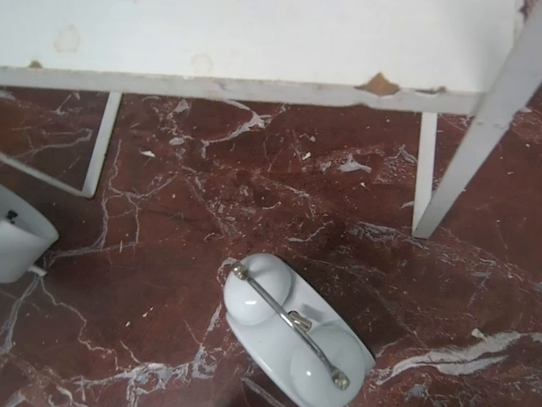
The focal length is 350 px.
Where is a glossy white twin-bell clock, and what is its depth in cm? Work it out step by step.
Pixel: (292, 333)
Edges: (232, 268), (352, 399)
Apparent size = √((352 − 232)² + (399 − 268)²) = 178 px
Actual size ≈ 8.0 cm
Depth = focal length × actual size ÷ apparent size = 350 × 8.0 ÷ 178 = 15.7 cm
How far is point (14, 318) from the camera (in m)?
0.29
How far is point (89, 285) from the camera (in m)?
0.29
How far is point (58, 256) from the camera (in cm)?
30.2
